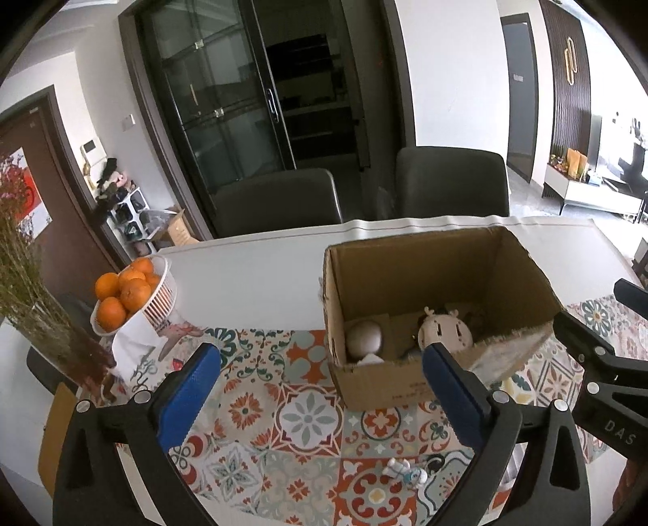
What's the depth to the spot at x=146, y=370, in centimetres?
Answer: Roughly 29.5 centimetres.
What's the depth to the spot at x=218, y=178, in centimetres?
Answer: Roughly 152.8 centimetres.
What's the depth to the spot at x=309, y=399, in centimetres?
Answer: Roughly 30.6 centimetres.
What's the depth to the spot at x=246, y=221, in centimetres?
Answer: Roughly 67.9 centimetres.
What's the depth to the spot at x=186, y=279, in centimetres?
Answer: Roughly 56.0 centimetres.
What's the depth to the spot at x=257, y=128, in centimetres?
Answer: Roughly 126.7 centimetres.
